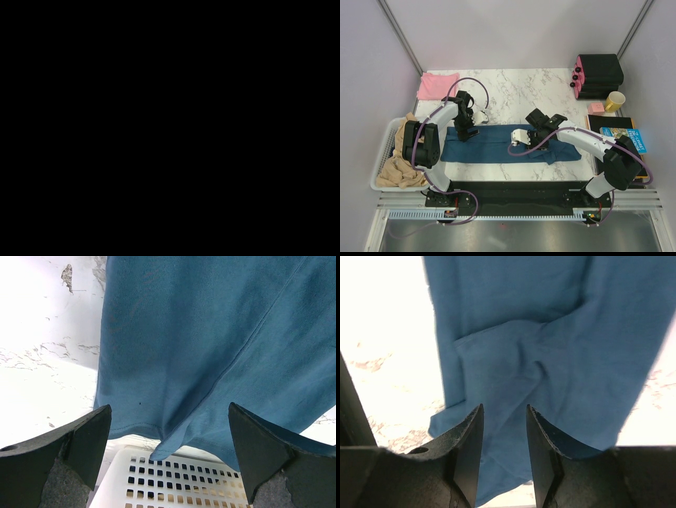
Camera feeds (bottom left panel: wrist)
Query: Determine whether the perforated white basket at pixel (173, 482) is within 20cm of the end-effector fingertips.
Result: Yes
